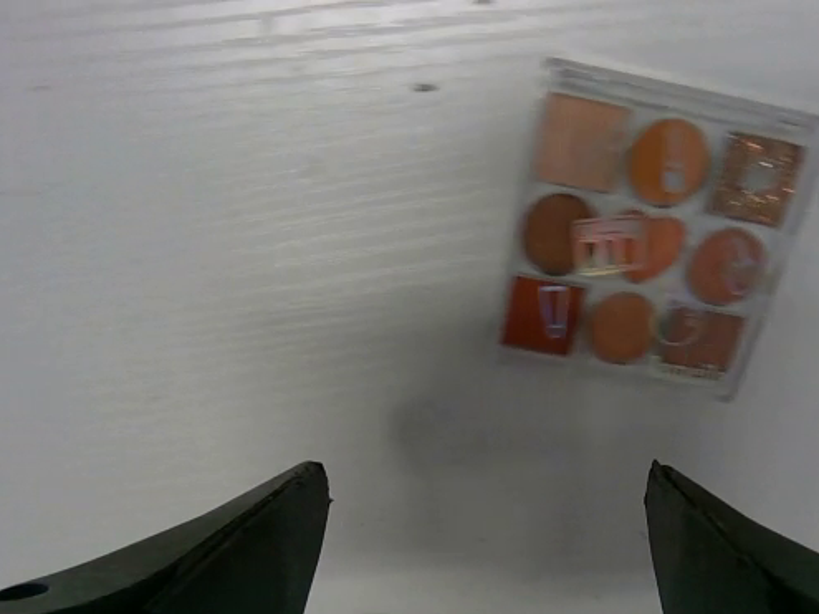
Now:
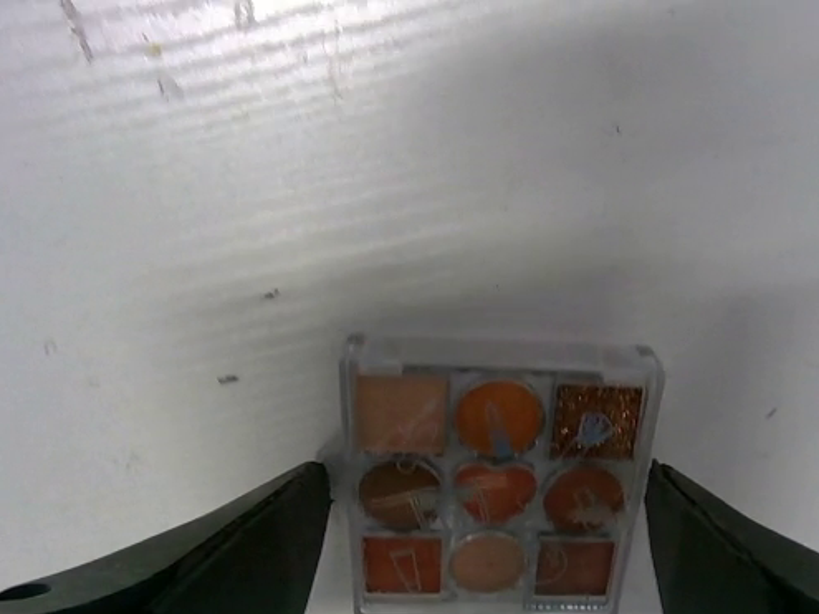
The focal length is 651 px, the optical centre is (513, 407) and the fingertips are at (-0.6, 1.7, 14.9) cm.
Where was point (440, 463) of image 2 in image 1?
[602, 204]
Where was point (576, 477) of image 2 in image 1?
[727, 238]
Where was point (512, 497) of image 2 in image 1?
[661, 251]
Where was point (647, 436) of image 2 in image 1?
[801, 205]
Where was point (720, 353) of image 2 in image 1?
out of view
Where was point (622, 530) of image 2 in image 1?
[756, 306]
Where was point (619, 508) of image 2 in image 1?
[758, 283]
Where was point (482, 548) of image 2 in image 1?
[619, 308]
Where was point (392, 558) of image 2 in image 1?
[540, 296]
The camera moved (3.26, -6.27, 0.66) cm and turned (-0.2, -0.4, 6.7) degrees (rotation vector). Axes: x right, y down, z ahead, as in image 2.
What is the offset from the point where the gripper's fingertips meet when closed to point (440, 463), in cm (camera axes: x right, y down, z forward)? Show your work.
Same point in image 1: (602, 204)
Lens distortion: small
With the camera's turn undone = (602, 204) rotated by (0.2, 0.4, -6.7) degrees = (582, 192)
Disparity in y = 192 - 463 = -271 px
Pixels from centre = 192 - 407 = -215 px
Depth = (focal length * move down - pixels from centre * move ahead) / disparity = (651 * (-6.27) - (-215) * 0.66) / (-271) = (-4081.77 - (-141.9)) / (-271) = -3939.87 / (-271) = 14.5 cm
Right of the camera = (x - centre x) * depth / focal length = (440 - 513) * 14.5 / 651 = -1.6 cm
Down from the camera = (y - centre y) * depth / focal length = (463 - 407) * 14.5 / 651 = 1.2 cm
From the fingertips = (right, down, depth) - fingertips = (-1.6, 1.2, 14.5) - (-0.6, 1.7, 14.9) = (-1.0, -0.5, -0.4) cm
If I closed now, would that point be between the fingertips? yes
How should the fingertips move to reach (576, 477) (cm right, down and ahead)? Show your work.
Same point in image 1: (727, 238)
Lens distortion: small
With the camera's turn undone = (727, 238) rotated by (0.2, 0.4, -6.7) degrees = (711, 211)
Disparity in y = 211 - 477 = -266 px
Pixels from centre = 211 - 407 = -196 px
Depth = (focal length * move down - pixels from centre * move ahead) / disparity = (651 * (-6.27) - (-196) * 0.66) / (-266) = (-4081.77 - (-129.36)) / (-266) = -3952.41 / (-266) = 14.9 cm
Right of the camera = (x - centre x) * depth / focal length = (576 - 513) * 14.9 / 651 = 1.4 cm
Down from the camera = (y - centre y) * depth / focal length = (477 - 407) * 14.9 / 651 = 1.6 cm
From the fingertips = (right, down, depth) - fingertips = (1.4, 1.6, 14.9) - (-0.6, 1.7, 14.9) = (2.0, -0.1, 0.0) cm
If I closed now, would that point be between the fingertips? maybe
